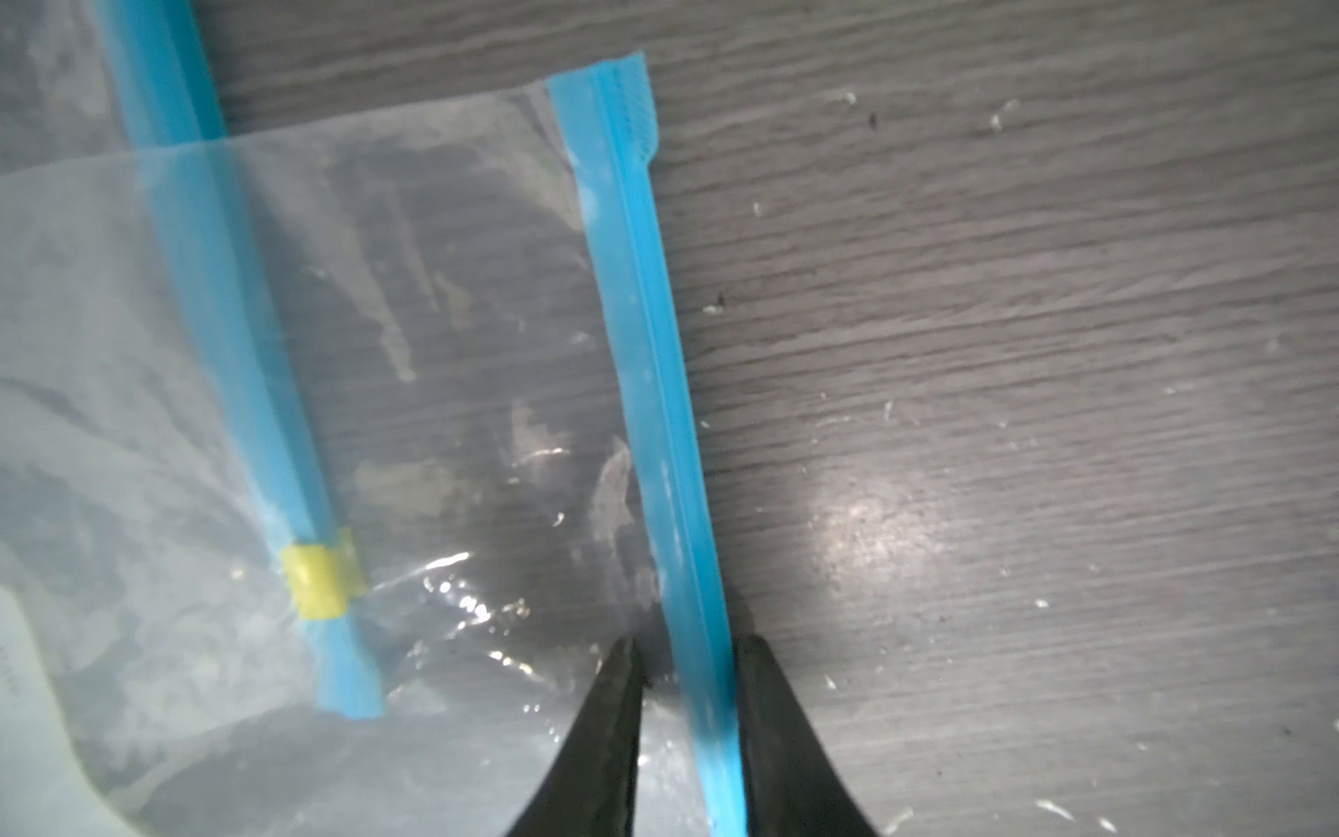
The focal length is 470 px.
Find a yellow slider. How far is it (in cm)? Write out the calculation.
Position in the image: (323, 574)
Edges: (315, 544), (338, 617)
Size in the image = √((338 - 315)² + (617 - 544)²) = 77 px
Physical size ≈ 1.4 cm
Distance from the camera = focal length · physical size / size in the image = 470 · 1.4 / 77 = 8.5 cm
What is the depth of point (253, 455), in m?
0.079
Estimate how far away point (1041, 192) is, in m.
0.072
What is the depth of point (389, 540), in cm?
8.6
